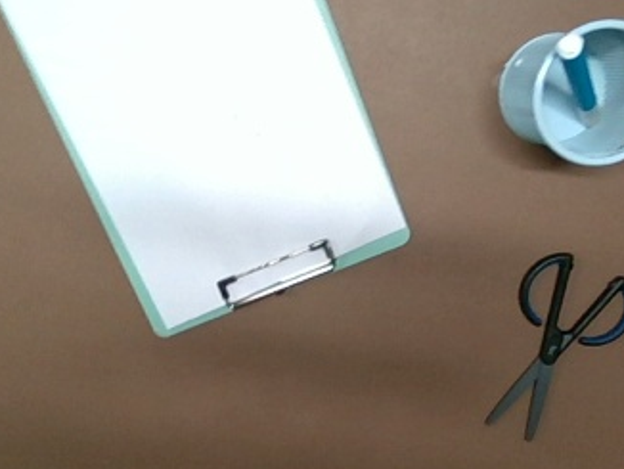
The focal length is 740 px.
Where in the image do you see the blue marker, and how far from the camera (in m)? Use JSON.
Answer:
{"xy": [579, 71], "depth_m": 0.485}

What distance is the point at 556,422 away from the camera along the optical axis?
2.034 ft

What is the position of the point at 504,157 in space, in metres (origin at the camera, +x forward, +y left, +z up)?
(0.581, -0.149, 0.058)

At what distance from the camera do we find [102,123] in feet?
1.89

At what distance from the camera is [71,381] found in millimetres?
613

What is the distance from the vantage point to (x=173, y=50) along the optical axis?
0.57 m

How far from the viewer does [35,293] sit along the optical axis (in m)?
0.60

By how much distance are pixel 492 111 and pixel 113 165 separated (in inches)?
11.55

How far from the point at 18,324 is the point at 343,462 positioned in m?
0.30

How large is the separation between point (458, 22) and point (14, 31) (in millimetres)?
328

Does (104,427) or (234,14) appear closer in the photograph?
(234,14)

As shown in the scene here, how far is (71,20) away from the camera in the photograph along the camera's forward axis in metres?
0.56

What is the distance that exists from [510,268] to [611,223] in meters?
0.09

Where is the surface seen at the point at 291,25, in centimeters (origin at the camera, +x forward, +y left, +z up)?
(56.2, 1.4, 15.2)

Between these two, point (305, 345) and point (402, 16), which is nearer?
point (402, 16)

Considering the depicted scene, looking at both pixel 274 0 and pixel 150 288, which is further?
pixel 150 288

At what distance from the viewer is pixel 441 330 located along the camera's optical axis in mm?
606

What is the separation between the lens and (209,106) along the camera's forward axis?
1.878 ft
